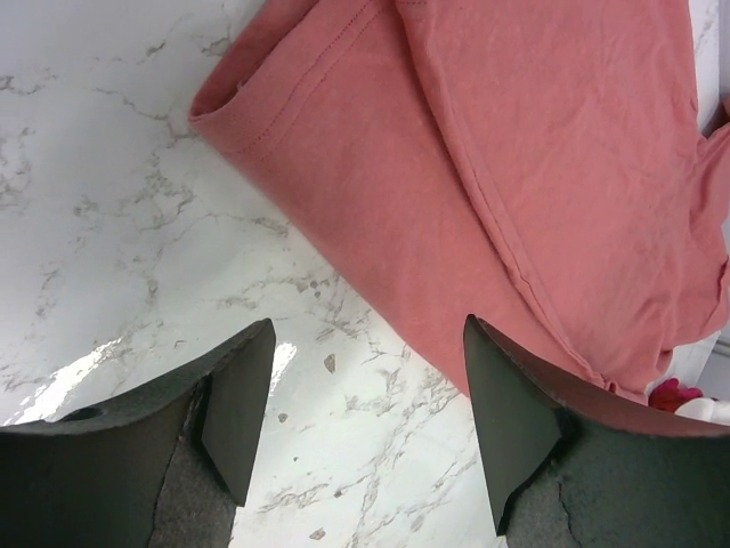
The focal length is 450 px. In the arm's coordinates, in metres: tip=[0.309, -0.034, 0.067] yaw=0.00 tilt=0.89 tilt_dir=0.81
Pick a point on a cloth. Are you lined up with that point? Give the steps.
Cloth: at (503, 162)
Going straight down, the gripper lands at: (280, 292)
Gap right in the picture ≈ 0.151 m
Gap up in the picture ≈ 0.050 m
Picture right, in the arm's axes = (cos(yaw), sin(yaw)) = (cos(0.00), sin(0.00)) = (1.000, 0.000)
Picture up, in the arm's axes = (-sin(yaw), cos(yaw)) = (0.000, 1.000)
Move = gap right × picture right + gap up × picture up = 0.151 × (1.000, 0.000) + 0.050 × (0.000, 1.000) = (0.151, 0.050) m
Target = tip + move = (0.309, -0.034) + (0.151, 0.050) = (0.460, 0.016) m
Distance to move = √(0.151² + 0.050²) = 0.159 m
Lined up (within 0.02 m)? 0.159 ≥ 0.02, so no
